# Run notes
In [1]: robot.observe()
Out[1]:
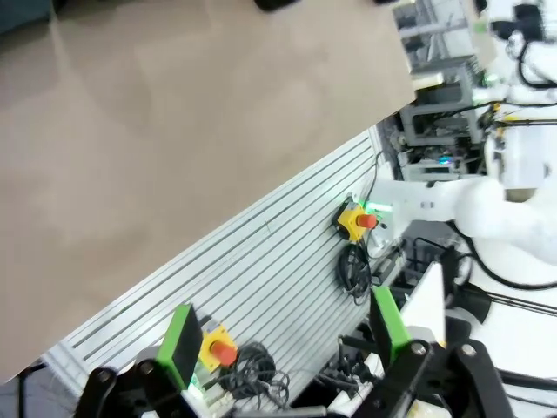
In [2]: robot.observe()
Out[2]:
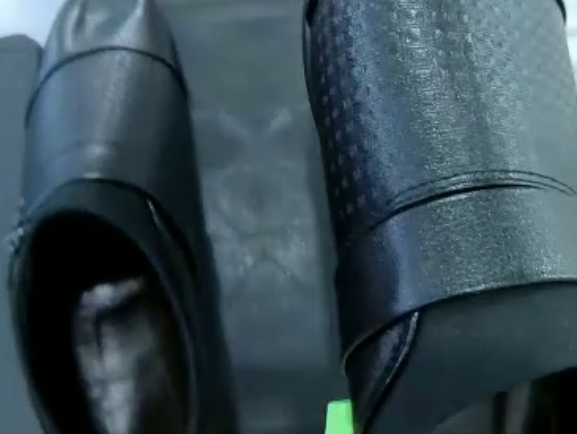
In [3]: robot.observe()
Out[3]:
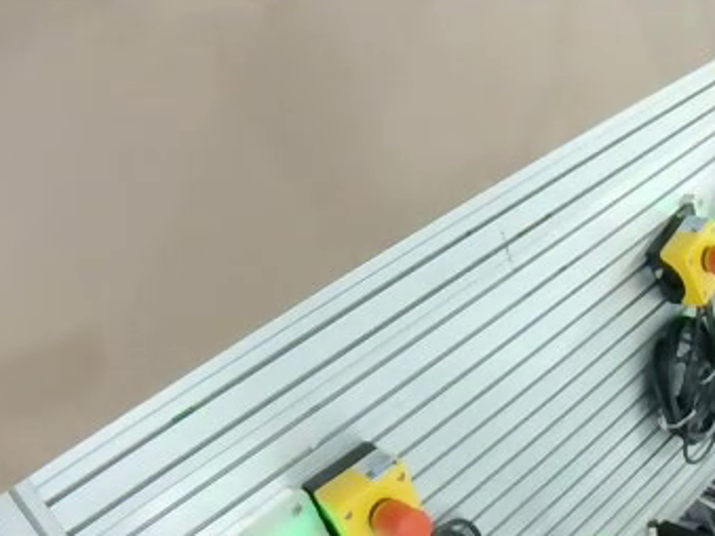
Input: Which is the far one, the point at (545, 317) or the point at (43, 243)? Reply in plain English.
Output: Looks like the point at (545, 317).
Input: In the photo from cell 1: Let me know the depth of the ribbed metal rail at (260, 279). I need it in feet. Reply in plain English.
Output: About 2.3 feet.
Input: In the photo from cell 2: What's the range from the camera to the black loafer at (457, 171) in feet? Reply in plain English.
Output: Roughly 0.3 feet.
